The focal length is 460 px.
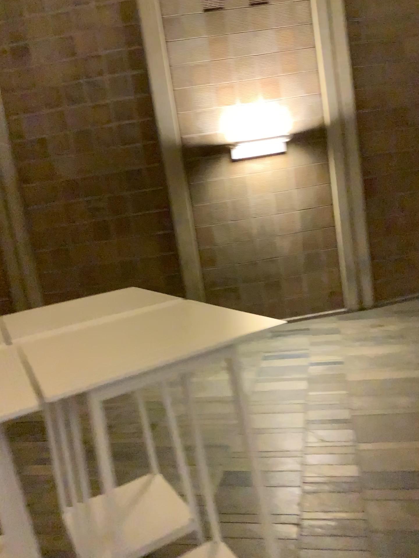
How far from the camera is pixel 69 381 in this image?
0.99 m

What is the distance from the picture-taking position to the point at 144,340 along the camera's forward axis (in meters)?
1.24

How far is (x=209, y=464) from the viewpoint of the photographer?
267cm

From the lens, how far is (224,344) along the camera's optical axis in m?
1.14

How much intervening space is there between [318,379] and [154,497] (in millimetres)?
2045

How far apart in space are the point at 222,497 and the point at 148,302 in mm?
1301

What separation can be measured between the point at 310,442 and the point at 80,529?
56.2 inches

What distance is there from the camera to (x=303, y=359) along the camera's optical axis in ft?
13.8

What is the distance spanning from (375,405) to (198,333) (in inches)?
93.0

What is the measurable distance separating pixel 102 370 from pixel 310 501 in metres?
1.68

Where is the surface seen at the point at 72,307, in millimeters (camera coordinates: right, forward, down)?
(-528, 1783, 109)

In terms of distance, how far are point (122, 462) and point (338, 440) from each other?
133cm

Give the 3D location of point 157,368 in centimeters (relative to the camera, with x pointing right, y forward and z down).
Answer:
(-12, 107, 21)

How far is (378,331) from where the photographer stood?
15.5ft

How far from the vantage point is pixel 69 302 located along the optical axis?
1.88m

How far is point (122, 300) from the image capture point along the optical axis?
5.85 ft

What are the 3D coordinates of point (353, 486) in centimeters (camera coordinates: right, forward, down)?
(72, 234, 104)

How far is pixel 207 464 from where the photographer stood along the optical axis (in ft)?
8.74
